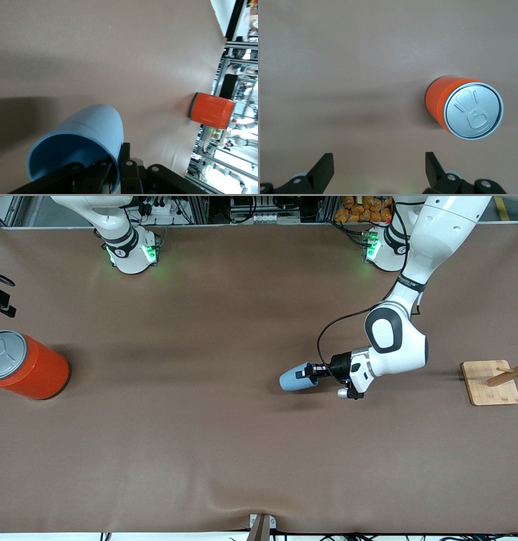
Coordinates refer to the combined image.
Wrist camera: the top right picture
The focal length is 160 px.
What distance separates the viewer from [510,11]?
571mm

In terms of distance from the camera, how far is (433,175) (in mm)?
126

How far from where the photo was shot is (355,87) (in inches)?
24.85

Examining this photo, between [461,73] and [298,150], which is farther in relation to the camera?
[298,150]

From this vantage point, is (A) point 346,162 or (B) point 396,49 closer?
(B) point 396,49

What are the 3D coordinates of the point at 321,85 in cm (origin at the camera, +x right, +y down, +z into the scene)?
(-27.9, -4.8, 63.2)

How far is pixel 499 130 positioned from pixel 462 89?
1.265 feet

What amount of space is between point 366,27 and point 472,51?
16.40 inches

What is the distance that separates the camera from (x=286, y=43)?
1.984 feet

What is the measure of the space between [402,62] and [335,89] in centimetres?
29.0

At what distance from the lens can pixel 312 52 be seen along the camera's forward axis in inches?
23.99

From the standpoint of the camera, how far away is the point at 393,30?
0.59 m

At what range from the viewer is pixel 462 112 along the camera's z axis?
16.96 inches

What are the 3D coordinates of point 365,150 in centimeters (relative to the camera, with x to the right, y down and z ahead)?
(-10.7, 22.9, 68.0)

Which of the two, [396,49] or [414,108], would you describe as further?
[414,108]

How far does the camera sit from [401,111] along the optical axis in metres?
0.65

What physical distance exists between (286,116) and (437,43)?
2.262 ft
